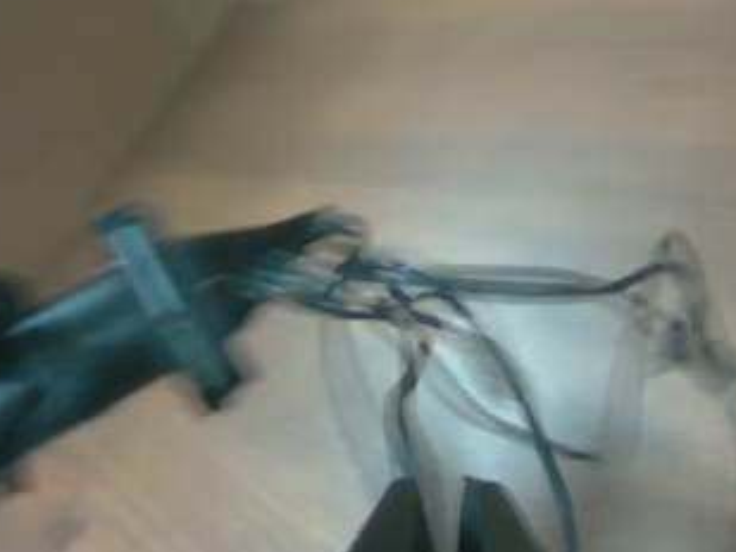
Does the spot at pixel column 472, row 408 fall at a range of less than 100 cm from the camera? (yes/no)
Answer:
yes
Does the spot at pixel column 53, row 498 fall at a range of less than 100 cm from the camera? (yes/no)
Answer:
yes
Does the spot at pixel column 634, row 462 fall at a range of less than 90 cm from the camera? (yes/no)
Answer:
yes
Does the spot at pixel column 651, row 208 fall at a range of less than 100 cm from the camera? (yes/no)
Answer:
yes
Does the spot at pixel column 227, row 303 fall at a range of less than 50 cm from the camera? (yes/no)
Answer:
yes
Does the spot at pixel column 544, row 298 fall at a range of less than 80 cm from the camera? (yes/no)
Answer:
yes
